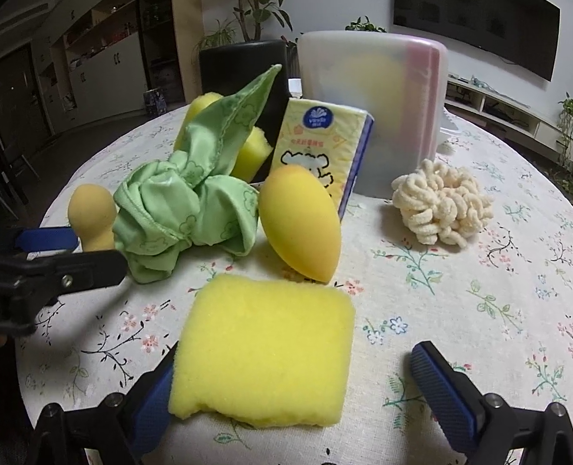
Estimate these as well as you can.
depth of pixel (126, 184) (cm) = 11.2
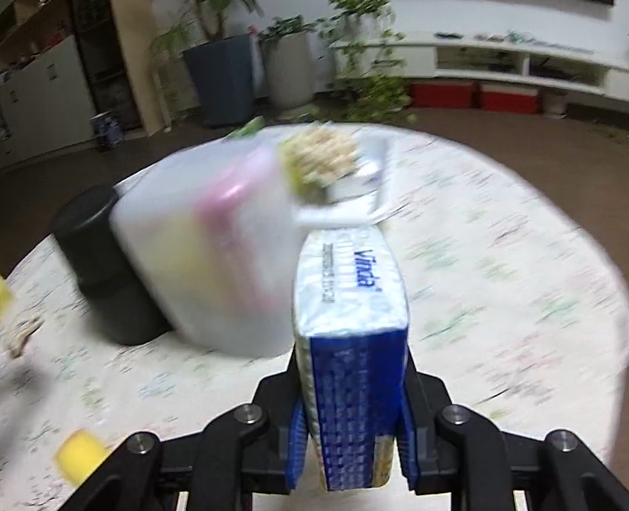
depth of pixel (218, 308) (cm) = 22.1
